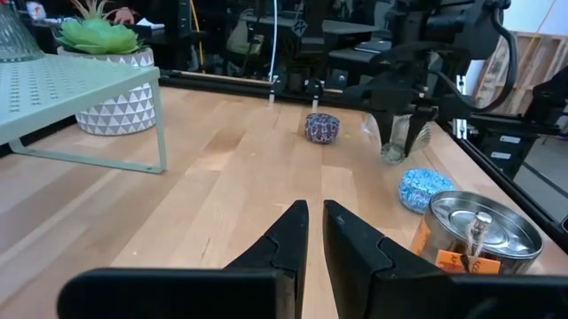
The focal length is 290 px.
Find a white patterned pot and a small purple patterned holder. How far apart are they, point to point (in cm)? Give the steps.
White patterned pot: pixel (121, 116), depth ≈ 46.5 cm
Small purple patterned holder: pixel (322, 123), depth ≈ 51.0 cm
Gap across the image ≈ 33.3 cm
Depth gap = 51.0 - 46.5 = 4.5 cm
Total distance = √(gap across the image² + depth gap²) = √(33.3² + 4.5²) = 33.6 cm
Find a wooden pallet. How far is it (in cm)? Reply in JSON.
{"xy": [545, 60], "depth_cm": 326.1}
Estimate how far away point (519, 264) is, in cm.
19.4
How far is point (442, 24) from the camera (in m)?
0.35
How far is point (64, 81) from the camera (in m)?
0.26
